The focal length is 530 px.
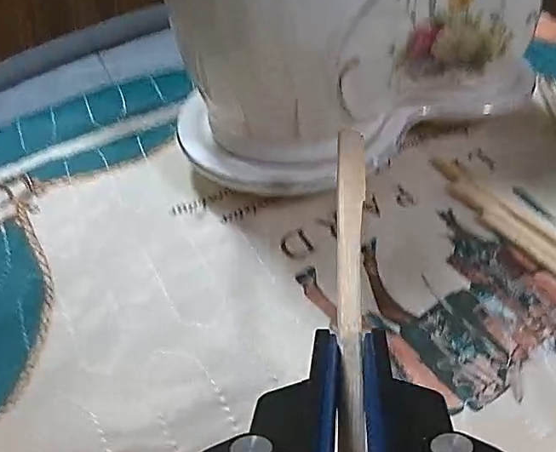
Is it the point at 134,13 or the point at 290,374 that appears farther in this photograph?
the point at 134,13

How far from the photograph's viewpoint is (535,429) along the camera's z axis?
138mm

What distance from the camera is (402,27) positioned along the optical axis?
0.172m

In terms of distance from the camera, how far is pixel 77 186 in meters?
0.231

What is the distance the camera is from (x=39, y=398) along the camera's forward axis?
15.9cm

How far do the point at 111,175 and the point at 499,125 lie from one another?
0.641 feet

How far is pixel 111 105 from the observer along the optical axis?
260 millimetres

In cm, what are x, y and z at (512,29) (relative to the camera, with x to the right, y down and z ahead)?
(9.8, -8.5, 19.7)

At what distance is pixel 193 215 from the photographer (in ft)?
0.713

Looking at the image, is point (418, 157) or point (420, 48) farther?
point (418, 157)

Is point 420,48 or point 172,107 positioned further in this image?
point 172,107

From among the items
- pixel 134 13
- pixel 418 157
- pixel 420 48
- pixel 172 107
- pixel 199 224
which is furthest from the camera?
pixel 134 13

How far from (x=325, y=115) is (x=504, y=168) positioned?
98 millimetres

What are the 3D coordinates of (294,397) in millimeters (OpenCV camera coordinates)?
(3, 33, 97)

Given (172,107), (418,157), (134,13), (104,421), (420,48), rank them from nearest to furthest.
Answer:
(104,421), (420,48), (418,157), (172,107), (134,13)

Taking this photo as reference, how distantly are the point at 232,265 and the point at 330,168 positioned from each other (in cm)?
5.3

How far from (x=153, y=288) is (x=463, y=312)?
11.2cm

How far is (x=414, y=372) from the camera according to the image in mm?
159

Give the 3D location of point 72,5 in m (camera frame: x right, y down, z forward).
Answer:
(-0.621, -0.637, 1.368)

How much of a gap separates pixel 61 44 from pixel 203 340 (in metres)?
1.520

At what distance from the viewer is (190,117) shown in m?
0.230

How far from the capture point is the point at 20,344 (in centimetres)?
17.6

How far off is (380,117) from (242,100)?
5.8 cm
